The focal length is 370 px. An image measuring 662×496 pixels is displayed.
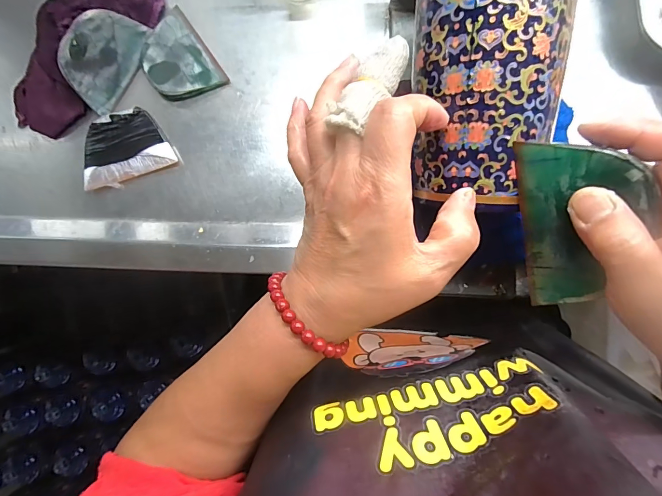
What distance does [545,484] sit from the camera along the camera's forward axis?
0.461 ft

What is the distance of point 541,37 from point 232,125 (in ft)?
0.785

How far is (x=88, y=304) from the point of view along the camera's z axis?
32.45 inches

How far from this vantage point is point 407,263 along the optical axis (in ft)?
0.594

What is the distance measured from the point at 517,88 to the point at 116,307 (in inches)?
34.26

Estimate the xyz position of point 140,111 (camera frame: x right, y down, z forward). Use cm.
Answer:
(-17.0, -12.2, 32.8)

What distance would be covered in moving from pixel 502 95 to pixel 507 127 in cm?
1.6

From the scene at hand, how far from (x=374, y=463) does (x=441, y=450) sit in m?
0.034

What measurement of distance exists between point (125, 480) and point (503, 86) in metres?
0.325

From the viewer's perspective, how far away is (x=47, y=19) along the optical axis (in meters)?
0.323

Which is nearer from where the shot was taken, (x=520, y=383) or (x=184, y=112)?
(x=520, y=383)

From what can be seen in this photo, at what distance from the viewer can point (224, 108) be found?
32.8 centimetres

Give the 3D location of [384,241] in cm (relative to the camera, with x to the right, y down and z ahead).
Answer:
(2.5, -0.3, 17.6)

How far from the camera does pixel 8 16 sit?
358mm

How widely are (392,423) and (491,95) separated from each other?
7.17 inches

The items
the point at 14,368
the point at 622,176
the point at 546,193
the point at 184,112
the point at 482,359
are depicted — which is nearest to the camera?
the point at 622,176

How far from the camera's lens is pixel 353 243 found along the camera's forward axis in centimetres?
18.1

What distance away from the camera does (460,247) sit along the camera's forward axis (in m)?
0.182

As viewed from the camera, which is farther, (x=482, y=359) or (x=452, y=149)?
(x=482, y=359)

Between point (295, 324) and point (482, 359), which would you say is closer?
point (295, 324)

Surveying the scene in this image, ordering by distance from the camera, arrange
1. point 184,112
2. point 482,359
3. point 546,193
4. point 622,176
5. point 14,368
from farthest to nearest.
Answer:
point 14,368 → point 184,112 → point 482,359 → point 546,193 → point 622,176

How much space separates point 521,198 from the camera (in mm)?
205

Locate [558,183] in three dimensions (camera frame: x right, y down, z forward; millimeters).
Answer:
(117, -33, 190)
